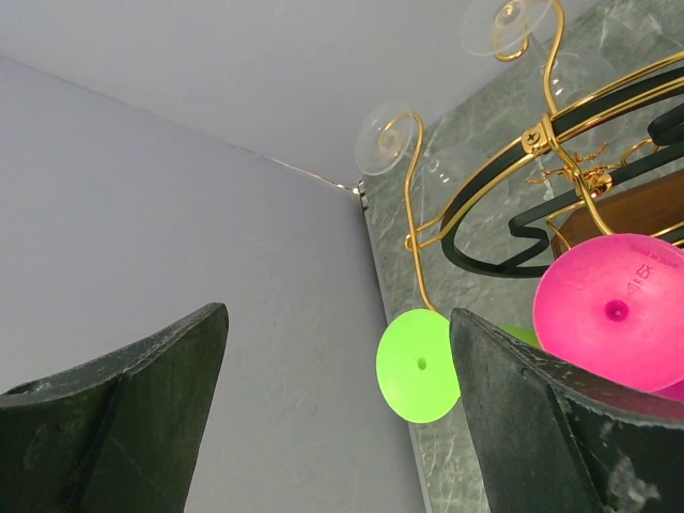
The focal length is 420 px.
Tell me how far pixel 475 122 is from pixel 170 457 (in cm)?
61.1

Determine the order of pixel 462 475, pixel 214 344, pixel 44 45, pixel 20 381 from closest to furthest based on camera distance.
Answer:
pixel 214 344 → pixel 20 381 → pixel 44 45 → pixel 462 475

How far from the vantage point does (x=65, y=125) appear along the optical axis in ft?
1.488

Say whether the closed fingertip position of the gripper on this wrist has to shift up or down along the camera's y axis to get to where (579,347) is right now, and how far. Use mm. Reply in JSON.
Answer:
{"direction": "down", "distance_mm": 24}

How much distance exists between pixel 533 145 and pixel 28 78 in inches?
20.05

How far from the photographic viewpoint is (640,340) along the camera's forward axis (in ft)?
0.602

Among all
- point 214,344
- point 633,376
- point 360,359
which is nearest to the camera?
point 214,344

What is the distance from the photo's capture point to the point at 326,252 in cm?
67.0

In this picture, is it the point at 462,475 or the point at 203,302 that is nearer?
the point at 203,302

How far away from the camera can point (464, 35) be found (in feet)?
0.996

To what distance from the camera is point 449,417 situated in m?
0.550

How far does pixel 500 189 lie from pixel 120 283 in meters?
0.474

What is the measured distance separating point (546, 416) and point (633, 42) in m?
0.566

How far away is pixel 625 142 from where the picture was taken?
459 mm

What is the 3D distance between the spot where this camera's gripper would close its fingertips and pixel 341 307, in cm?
49.4

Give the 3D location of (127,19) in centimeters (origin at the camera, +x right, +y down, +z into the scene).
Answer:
(-22.3, -25.1, 43.3)

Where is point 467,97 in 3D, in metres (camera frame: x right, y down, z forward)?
(0.190, -0.242, 0.624)

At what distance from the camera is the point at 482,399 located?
11.3 cm

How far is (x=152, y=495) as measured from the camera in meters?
0.093

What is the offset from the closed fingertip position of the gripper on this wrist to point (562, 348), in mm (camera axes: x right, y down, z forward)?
(108, 26, 56)

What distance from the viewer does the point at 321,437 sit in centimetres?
51.7

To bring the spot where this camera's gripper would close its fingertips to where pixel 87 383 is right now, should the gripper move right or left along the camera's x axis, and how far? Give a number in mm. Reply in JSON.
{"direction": "left", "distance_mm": 49}

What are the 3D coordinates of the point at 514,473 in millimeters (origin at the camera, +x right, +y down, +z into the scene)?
(39, 48, 92)

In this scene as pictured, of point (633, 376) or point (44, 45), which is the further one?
point (44, 45)

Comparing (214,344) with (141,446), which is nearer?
(141,446)

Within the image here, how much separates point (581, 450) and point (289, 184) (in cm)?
64.1

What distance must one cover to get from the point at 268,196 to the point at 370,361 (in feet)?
0.963
